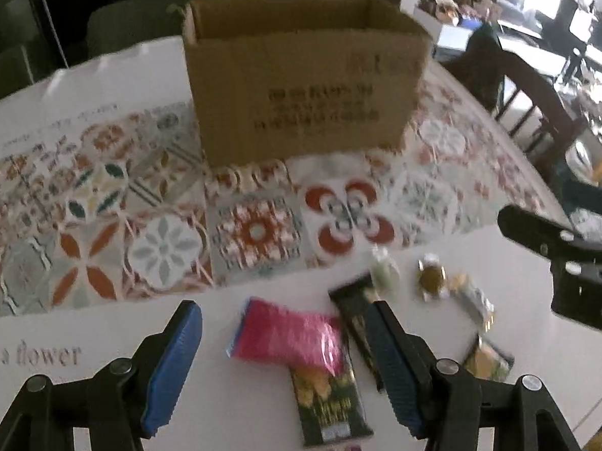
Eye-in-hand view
If each had a box made to fit it snugly and you swapped their boxes, which would rattle around loosely, the cardboard box located at (291,75) or the pink wrapper?

The pink wrapper

To describe the cardboard box located at (291,75) compared to the pink wrapper in real life, which word is accurate, smaller or bigger?

Bigger

